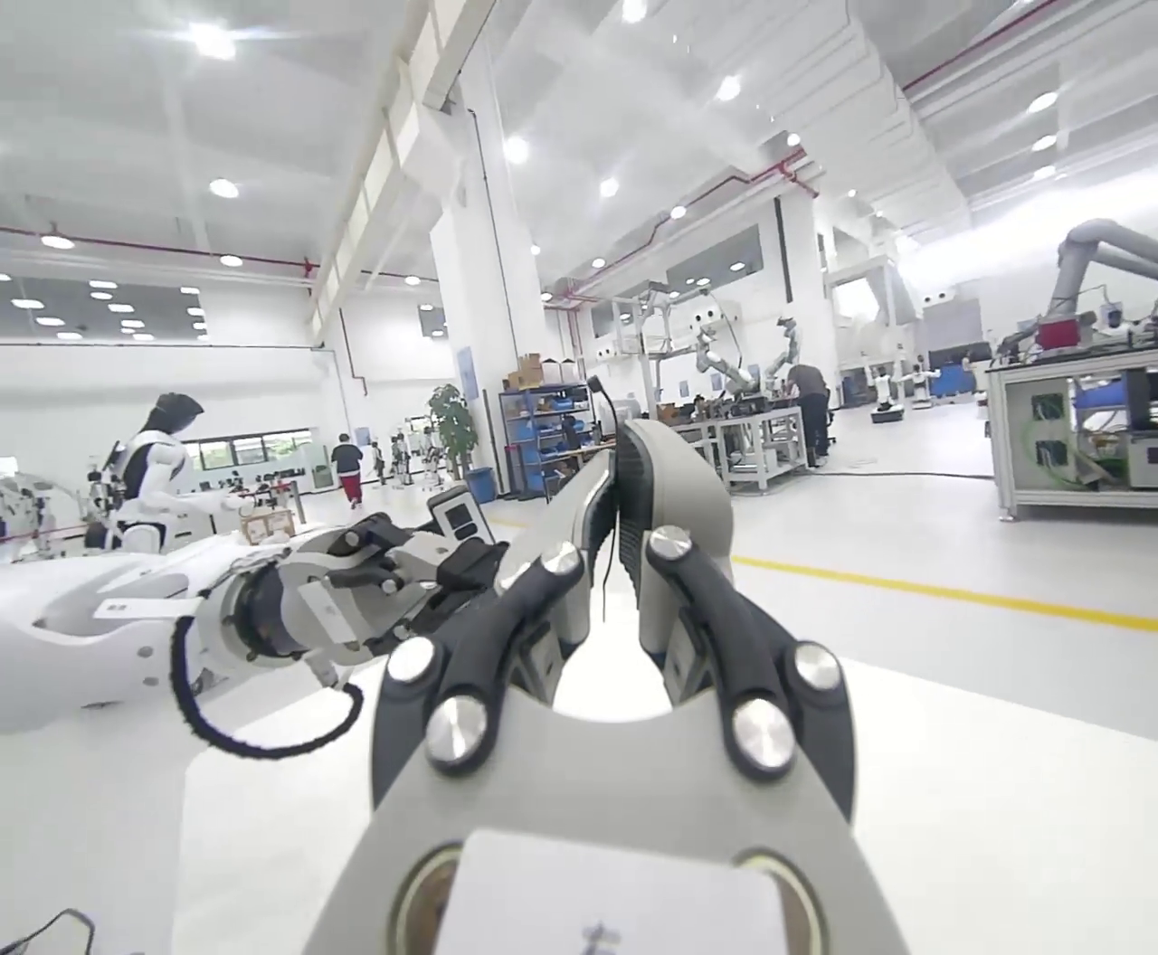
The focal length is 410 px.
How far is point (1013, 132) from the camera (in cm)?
544.5
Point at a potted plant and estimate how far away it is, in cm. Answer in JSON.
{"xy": [448, 406], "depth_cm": 503.3}
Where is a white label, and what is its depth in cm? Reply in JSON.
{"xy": [525, 893], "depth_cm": 5.1}
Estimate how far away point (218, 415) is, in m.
6.436
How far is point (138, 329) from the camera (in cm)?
591.7
